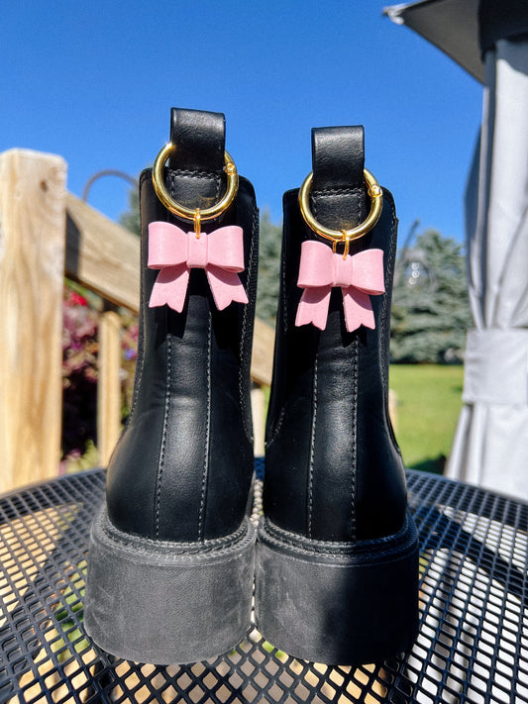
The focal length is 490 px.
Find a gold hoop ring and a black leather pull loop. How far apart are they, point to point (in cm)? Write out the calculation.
Gold hoop ring: at (182, 208), depth ≈ 18.9 cm
Black leather pull loop: at (339, 176), depth ≈ 19.2 cm
Gap across the image ≈ 6.2 cm
Depth gap = 19.2 - 18.9 = 0.3 cm
Total distance = √(gap across the image² + depth gap²) = √(6.2² + 0.3²) = 6.2 cm
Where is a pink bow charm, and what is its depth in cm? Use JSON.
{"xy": [195, 255], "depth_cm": 19.2}
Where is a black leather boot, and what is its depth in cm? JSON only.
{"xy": [184, 418], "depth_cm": 20.5}
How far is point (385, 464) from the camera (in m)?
0.212
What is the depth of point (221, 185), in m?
0.195
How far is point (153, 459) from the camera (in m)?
0.202
